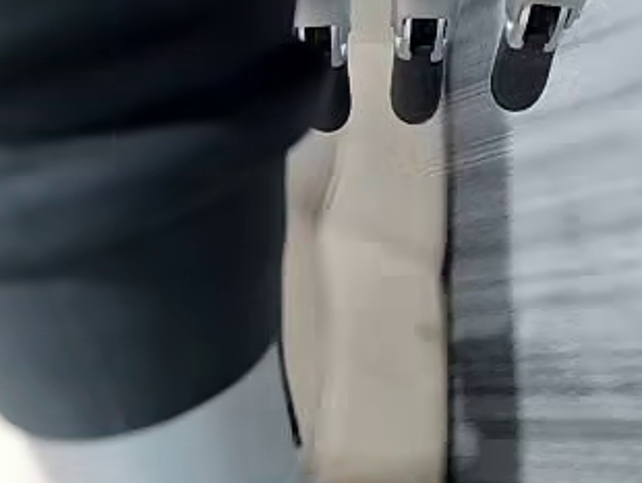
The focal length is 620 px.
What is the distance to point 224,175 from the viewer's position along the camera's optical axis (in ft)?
0.204

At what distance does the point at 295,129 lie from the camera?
0.220ft

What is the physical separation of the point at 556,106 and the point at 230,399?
535mm

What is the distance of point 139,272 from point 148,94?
0.69 inches

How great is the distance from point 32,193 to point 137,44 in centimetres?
1.6

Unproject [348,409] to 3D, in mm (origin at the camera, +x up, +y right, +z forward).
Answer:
(-122, 22, 479)

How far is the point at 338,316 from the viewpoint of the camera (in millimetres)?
483

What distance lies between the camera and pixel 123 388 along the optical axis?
67mm

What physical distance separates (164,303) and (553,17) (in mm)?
115

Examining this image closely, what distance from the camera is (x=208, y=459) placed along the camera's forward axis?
0.076 meters

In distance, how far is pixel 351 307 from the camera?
0.495m

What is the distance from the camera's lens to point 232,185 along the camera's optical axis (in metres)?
0.064

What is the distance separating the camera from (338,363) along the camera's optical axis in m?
0.476

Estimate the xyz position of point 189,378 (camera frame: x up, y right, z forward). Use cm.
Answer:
(-1.4, -1.4, 7.0)

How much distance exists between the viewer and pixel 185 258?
64mm

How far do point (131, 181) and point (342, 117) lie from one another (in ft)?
0.391

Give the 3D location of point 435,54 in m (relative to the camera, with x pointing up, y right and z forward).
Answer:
(0.051, 0.031, 0.164)
